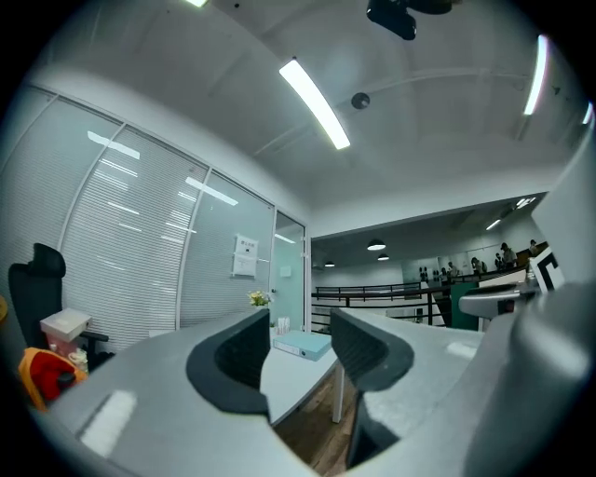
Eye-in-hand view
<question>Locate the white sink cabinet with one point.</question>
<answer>not in frame</answer>
<question>Estimate the distance between the camera and the distant binder. Answer in m.</question>
<answer>0.73</answer>
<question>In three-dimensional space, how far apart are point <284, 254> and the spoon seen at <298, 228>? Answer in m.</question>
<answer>not in view</answer>
